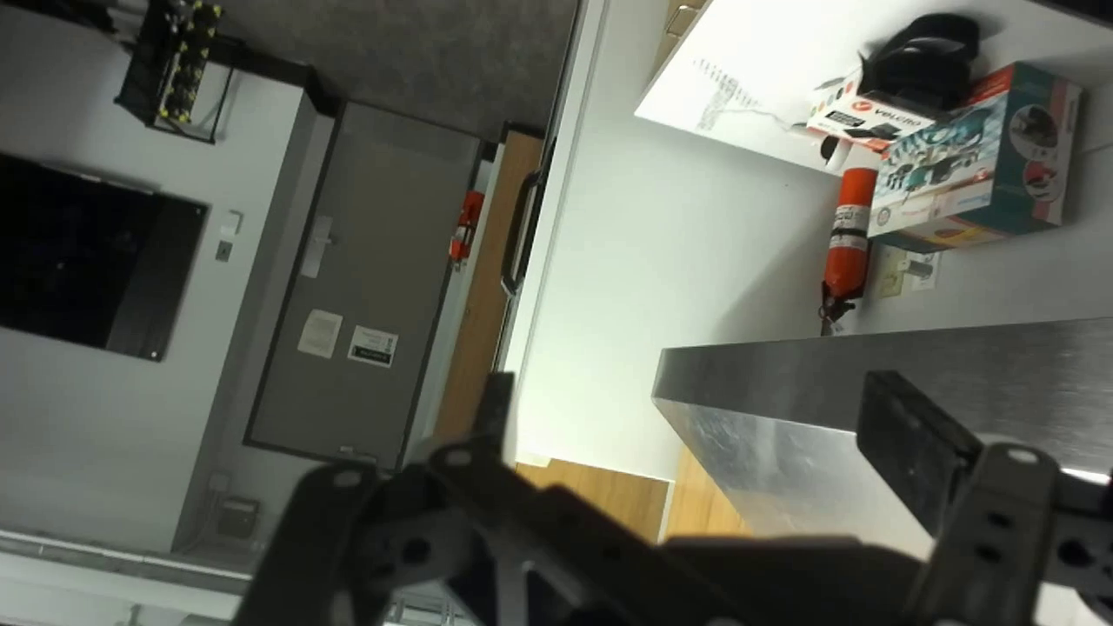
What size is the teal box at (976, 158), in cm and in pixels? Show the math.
Actual span ≈ 31.6 cm
Edges: (890, 145), (1067, 172)
Span in pixels = √((1067 − 890)² + (172 − 145)²) = 179 px
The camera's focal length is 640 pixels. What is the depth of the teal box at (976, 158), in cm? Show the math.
Depth = focal length × actual span ÷ span in pixels = 640 × 31.6 ÷ 179 = 113.0 cm
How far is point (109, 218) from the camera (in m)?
3.50
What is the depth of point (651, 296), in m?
1.60
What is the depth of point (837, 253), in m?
1.57
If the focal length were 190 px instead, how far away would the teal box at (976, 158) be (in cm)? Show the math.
Depth = focal length × actual span ÷ span in pixels = 190 × 31.6 ÷ 179 = 33.5 cm
